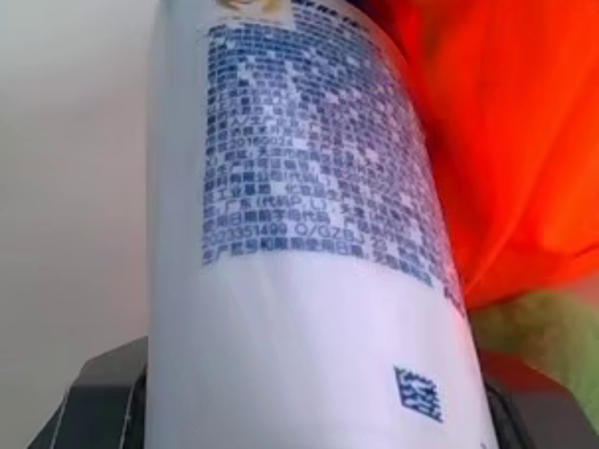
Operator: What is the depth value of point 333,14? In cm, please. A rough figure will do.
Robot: approximately 10 centimeters
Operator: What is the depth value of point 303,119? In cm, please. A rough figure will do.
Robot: approximately 8 centimeters
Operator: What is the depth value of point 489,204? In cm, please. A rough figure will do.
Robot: approximately 11 centimeters
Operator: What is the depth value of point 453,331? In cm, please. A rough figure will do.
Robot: approximately 7 centimeters
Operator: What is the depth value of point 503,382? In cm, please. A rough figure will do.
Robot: approximately 8 centimeters
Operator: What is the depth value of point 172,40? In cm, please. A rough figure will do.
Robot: approximately 10 centimeters
